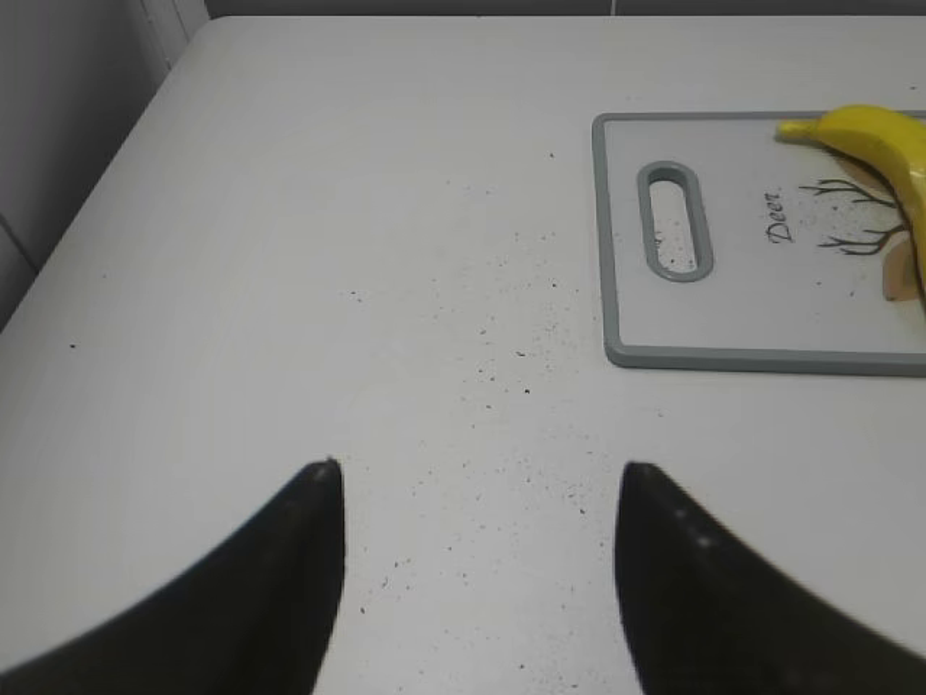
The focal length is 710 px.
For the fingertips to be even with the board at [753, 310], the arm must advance 28.1 centimetres.
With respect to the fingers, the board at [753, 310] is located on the right.
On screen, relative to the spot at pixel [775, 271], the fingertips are lower.
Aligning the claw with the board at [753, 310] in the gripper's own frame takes 15.9 centimetres to the right and 6.2 centimetres down.
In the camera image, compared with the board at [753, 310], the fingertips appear lower.
